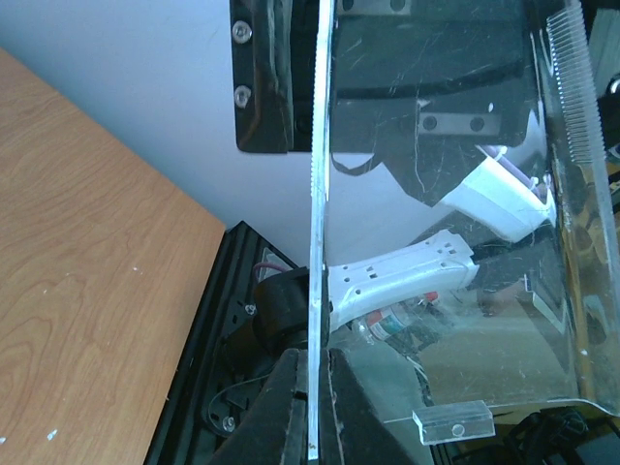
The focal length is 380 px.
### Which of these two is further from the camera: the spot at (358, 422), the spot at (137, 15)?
the spot at (137, 15)

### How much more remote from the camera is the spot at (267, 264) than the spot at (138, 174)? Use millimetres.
around 107 mm

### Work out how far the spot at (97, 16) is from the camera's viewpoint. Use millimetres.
around 555 mm

